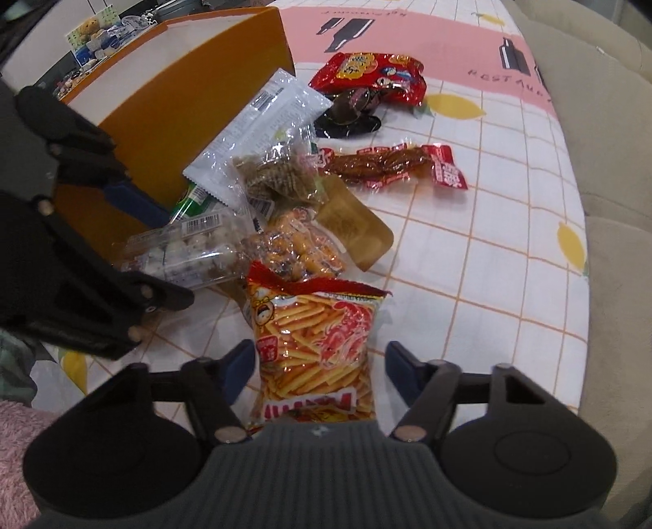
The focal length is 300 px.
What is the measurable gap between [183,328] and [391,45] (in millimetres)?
430

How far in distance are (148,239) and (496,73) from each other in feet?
1.41

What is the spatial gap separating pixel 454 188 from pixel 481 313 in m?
0.10

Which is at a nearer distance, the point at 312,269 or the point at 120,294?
the point at 120,294

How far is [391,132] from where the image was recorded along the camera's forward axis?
250 millimetres

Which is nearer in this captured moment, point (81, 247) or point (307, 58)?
point (81, 247)

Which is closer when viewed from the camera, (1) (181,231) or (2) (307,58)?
(1) (181,231)

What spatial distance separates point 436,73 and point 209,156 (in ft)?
0.92

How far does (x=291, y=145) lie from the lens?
0.19 metres

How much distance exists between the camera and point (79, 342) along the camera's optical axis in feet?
0.24

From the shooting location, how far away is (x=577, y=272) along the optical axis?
17.1 cm

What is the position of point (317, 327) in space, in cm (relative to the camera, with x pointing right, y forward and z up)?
(-0.2, 14.1, -2.4)

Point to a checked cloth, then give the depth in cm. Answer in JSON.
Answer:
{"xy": [501, 252], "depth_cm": 18.8}

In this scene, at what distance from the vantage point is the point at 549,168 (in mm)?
212

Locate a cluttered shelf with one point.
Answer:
(97,29)

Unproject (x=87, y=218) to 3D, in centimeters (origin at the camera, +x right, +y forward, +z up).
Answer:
(-16.3, 16.4, 3.9)

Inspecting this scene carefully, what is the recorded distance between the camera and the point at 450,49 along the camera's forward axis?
0.32m

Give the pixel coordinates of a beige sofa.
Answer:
(611, 134)

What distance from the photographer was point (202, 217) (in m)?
0.19

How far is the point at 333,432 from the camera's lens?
0.06 meters
